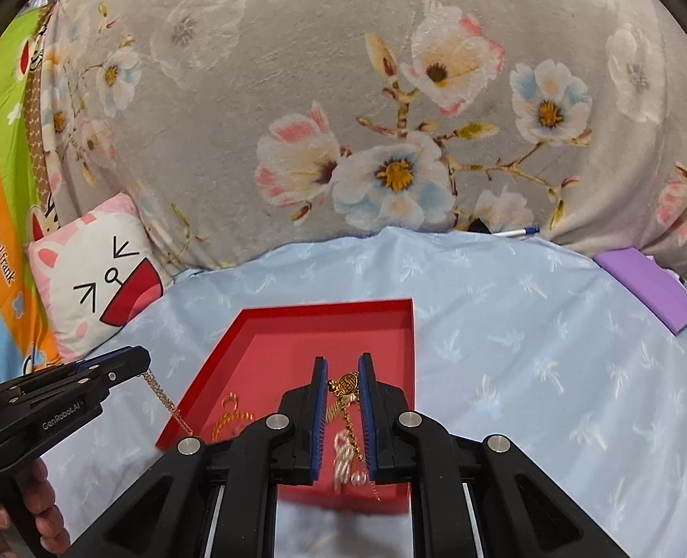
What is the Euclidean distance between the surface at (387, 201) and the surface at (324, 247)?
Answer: 6.1 in
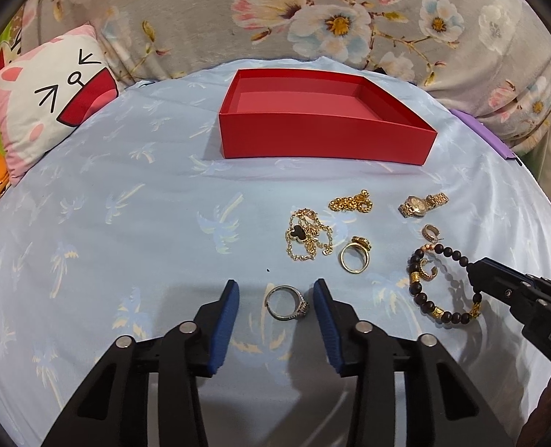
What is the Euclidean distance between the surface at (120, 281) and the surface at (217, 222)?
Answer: 3.3 in
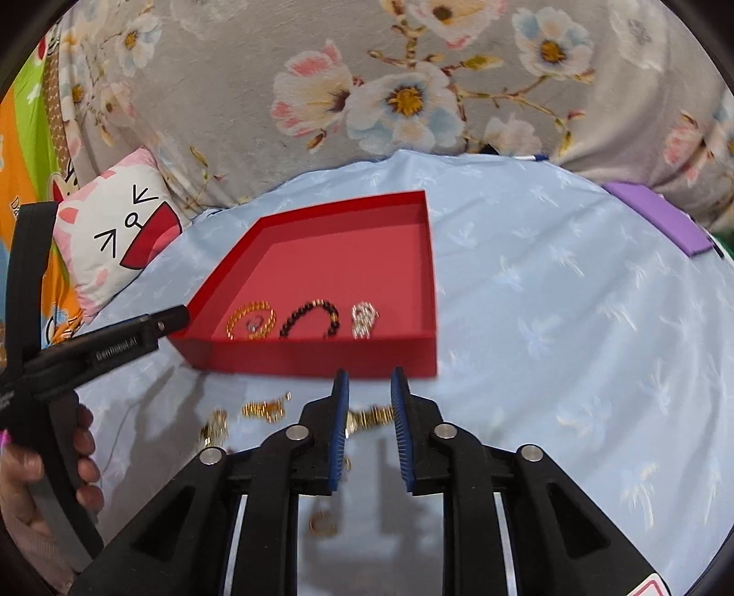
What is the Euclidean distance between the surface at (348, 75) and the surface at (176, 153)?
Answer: 17.8 in
